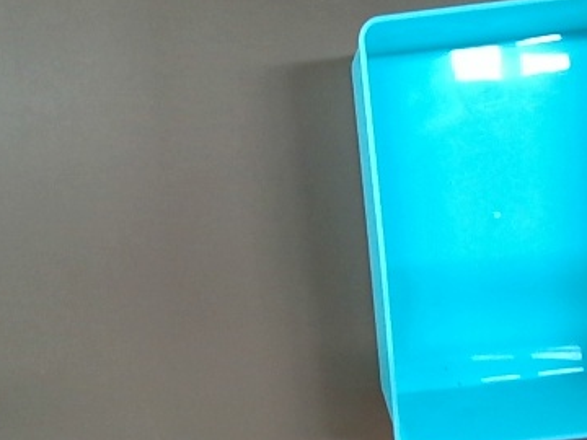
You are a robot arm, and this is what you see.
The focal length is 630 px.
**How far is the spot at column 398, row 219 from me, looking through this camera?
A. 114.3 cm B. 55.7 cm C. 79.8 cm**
B.

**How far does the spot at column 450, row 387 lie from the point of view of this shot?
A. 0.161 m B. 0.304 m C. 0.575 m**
C.

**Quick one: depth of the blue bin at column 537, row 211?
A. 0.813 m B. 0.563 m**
B.

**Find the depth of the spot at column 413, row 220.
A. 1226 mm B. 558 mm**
B.

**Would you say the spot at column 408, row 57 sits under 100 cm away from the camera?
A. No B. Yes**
B.

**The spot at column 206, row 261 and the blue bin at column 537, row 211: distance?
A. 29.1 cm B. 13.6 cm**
A.

